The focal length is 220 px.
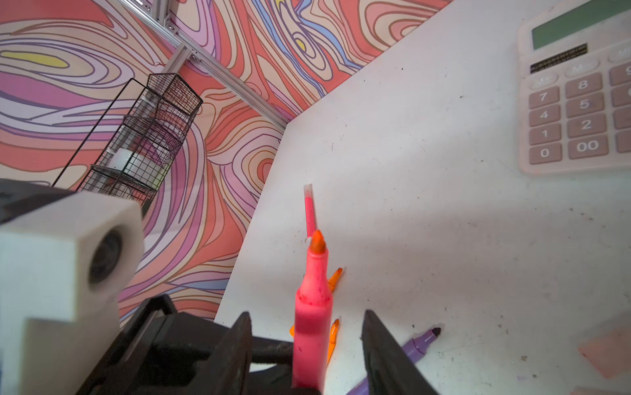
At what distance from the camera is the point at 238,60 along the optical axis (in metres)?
0.690

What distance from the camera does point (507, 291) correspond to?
0.175m

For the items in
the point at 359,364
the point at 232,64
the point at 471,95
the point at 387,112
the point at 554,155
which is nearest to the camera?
the point at 554,155

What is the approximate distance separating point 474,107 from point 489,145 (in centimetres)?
5.9

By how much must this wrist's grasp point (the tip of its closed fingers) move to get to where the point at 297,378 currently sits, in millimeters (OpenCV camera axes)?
(-1, 24, 3)

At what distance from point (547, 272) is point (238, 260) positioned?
1.961ft

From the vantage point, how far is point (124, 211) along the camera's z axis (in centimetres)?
7.8

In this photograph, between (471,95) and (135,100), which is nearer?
(471,95)

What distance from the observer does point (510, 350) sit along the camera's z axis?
161 millimetres

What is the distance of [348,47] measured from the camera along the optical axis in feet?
1.778

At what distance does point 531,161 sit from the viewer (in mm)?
187

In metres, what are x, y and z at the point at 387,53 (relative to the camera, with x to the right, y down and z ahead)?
(0.182, -0.286, 0.469)

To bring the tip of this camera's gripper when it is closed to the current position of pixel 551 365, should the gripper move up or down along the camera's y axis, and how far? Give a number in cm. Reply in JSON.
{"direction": "down", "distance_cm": 5.3}

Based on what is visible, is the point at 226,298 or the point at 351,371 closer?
the point at 351,371

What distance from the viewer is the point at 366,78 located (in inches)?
19.69

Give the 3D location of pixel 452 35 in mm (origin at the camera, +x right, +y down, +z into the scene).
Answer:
(234, -236, 344)

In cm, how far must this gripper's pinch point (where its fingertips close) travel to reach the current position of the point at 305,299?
1.9

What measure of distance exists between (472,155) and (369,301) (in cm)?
19.3

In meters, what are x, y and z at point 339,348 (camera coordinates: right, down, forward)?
(0.045, 0.171, 0.265)

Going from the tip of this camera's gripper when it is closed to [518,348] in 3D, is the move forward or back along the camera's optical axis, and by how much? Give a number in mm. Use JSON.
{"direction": "forward", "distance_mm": 64}

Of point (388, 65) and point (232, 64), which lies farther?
point (232, 64)

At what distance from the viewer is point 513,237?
7.31 inches

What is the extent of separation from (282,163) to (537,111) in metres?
0.553

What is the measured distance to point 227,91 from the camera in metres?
0.749

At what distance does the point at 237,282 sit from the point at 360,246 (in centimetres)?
37.8

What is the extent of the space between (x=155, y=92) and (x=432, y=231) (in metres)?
0.694

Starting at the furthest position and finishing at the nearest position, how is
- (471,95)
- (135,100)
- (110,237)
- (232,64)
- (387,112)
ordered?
1. (232,64)
2. (135,100)
3. (387,112)
4. (471,95)
5. (110,237)
